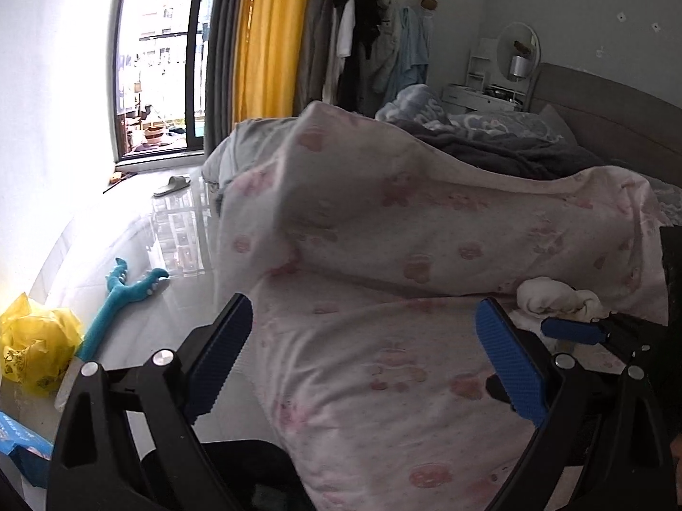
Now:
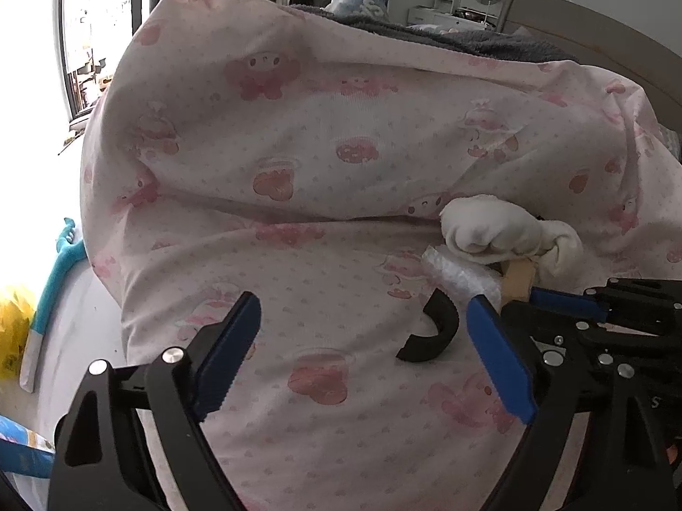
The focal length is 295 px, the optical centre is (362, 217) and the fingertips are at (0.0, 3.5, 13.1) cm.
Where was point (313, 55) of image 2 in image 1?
[427, 174]
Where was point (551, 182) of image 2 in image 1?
[582, 264]
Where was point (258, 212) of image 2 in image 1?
[393, 288]
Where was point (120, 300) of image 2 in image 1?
[284, 350]
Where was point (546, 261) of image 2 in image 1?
[578, 315]
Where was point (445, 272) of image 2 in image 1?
[522, 325]
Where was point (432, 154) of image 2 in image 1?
[513, 252]
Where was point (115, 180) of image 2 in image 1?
[274, 255]
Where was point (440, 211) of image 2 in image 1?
[516, 288]
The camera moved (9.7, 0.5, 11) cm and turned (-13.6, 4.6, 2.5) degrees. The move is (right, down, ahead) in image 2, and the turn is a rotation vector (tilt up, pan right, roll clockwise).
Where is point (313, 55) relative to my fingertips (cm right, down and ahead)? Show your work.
Match in image 1: (427, 174)
Lens distortion: too large to triangulate
Depth ≈ 23.5 cm
Right of the camera ≈ -4.4 cm
Down from the camera ≈ -14.6 cm
From the fingertips = (right, down, depth) - fingertips = (-4.4, -14.6, 23.5) - (0.0, 3.5, 13.1) = (-4.4, -18.1, 10.4) cm
Would the fingertips close on that exact spot? no
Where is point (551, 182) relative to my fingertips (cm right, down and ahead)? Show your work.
Match in image 1: (582, 264)
Lens distortion: too large to triangulate
Depth ≈ 22.3 cm
Right of the camera ≈ 16.9 cm
Down from the camera ≈ -3.1 cm
From the fingertips = (right, down, depth) - fingertips = (16.9, -3.1, 22.3) - (0.0, 3.5, 13.1) = (16.9, -6.6, 9.2) cm
Would the fingertips close on that exact spot? no
